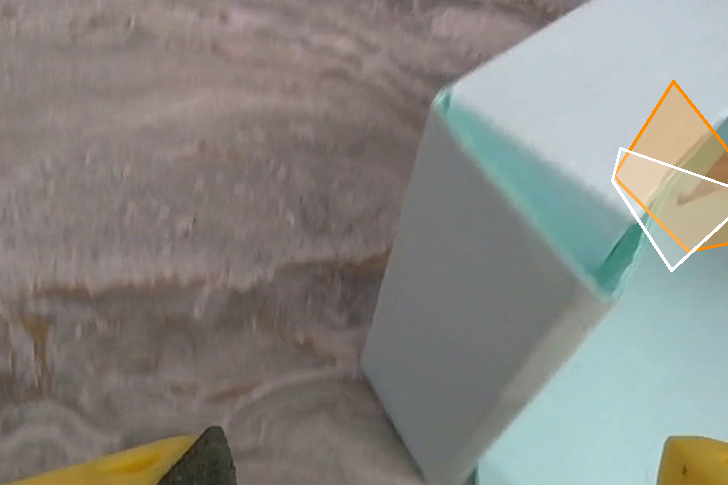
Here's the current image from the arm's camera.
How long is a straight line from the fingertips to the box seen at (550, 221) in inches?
1.7 inches.
